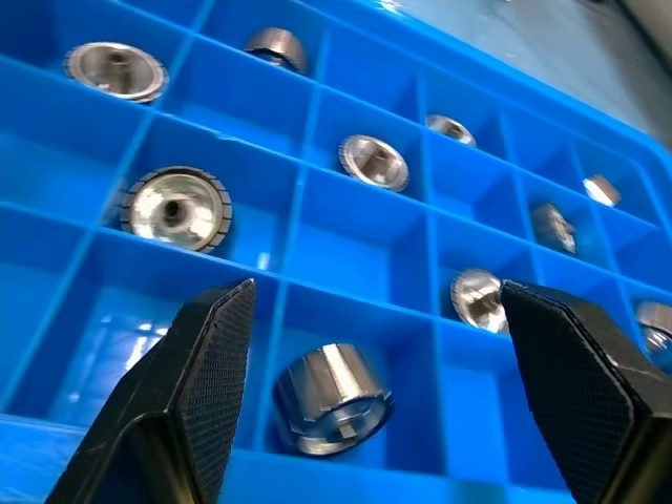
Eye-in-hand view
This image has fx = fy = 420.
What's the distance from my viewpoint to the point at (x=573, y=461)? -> The point at (x=573, y=461) lies at roughly 7.2cm from the camera.
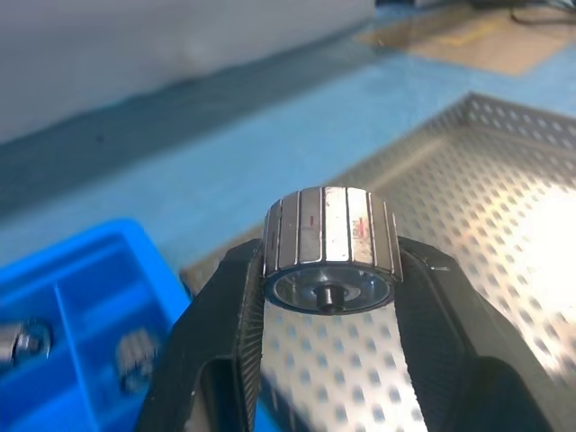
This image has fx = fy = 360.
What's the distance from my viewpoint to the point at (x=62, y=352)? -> The point at (x=62, y=352) lies at roughly 20.0cm from the camera.
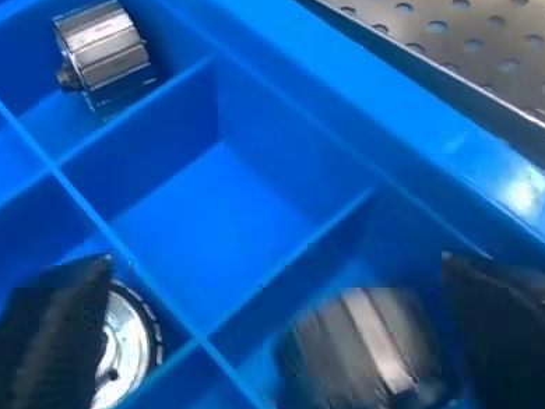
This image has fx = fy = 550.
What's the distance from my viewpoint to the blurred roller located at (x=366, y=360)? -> The blurred roller located at (x=366, y=360) lies at roughly 10.8cm from the camera.
